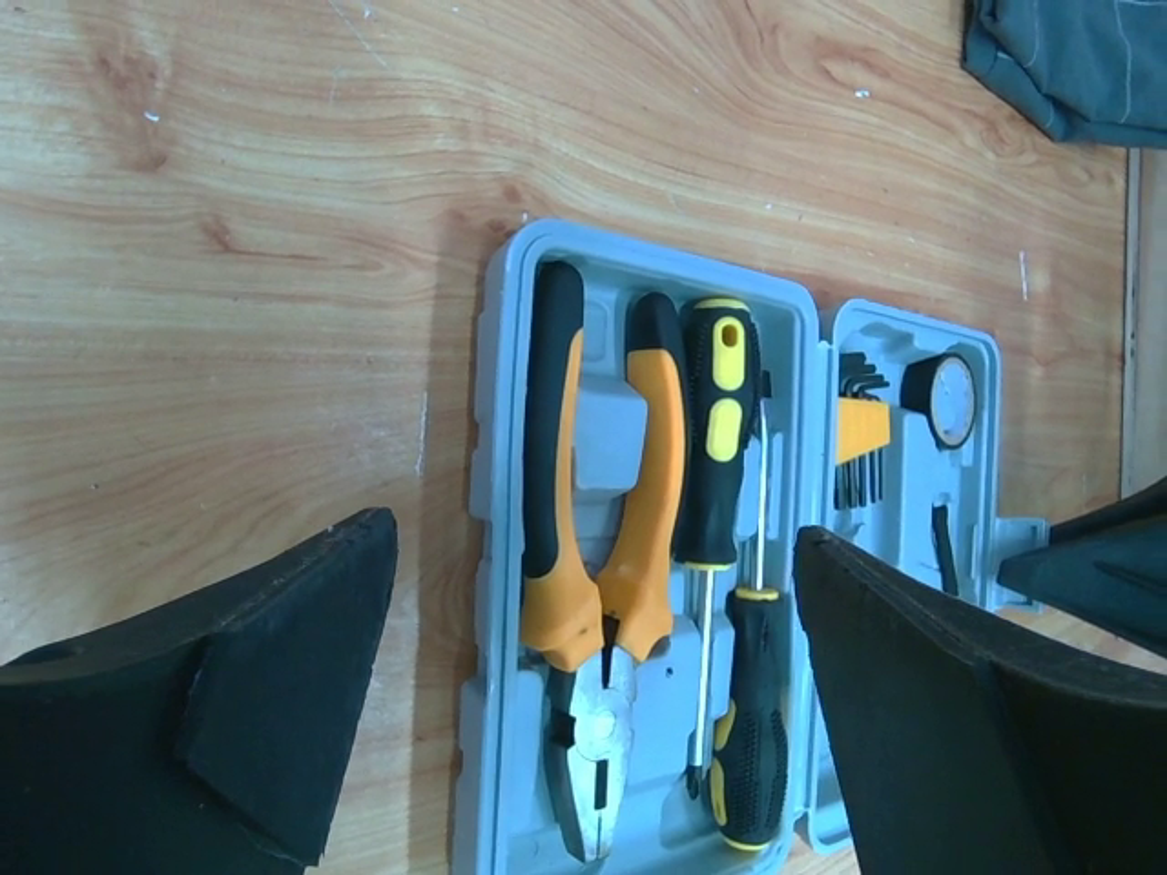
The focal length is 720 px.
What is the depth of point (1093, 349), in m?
0.431
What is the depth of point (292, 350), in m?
0.169
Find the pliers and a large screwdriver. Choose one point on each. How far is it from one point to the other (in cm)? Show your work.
Pliers: pixel (597, 627), depth ≈ 19.0 cm
Large screwdriver: pixel (722, 356), depth ≈ 21.3 cm
Offset in the image plane ≈ 8.4 cm
Depth offset = 21.3 − 19.0 = 2.3 cm
Total distance = √(offset in the image plane² + depth offset²) = √(8.4² + 2.3²) = 8.7 cm
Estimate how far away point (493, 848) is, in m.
0.178
